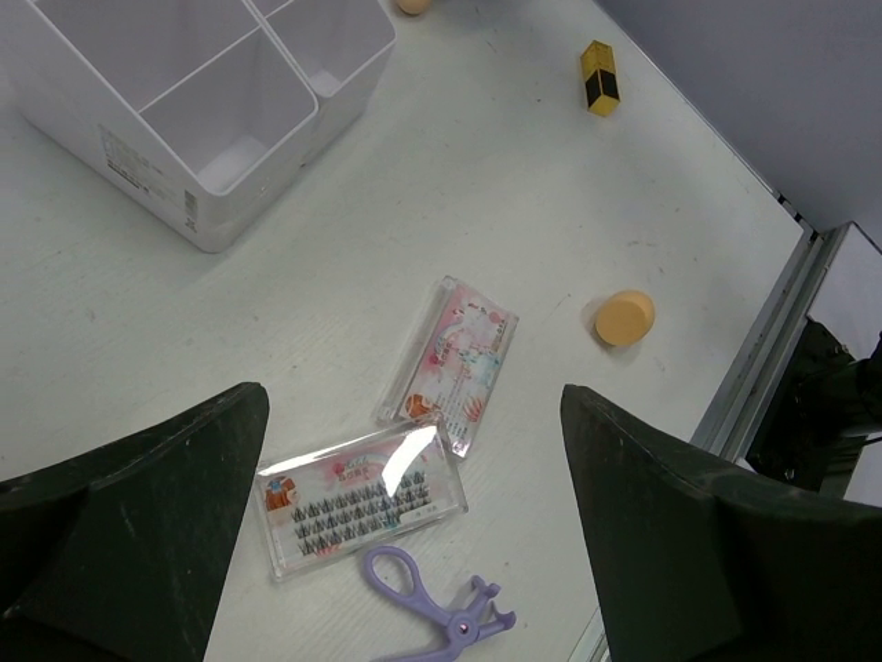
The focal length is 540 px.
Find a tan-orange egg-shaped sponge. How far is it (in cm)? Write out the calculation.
Pixel: (626, 317)
Edges: (596, 318), (653, 318)
Apparent size = 653 - 596 = 57 px
Real size ≈ 4.3 cm
Depth = focal length * real size / apparent size = 540 * 4.3 / 57 = 40.7 cm
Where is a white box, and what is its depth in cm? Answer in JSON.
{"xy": [179, 97], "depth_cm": 27.4}
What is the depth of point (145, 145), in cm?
26.8
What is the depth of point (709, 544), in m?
0.070
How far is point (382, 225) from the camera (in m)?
0.396
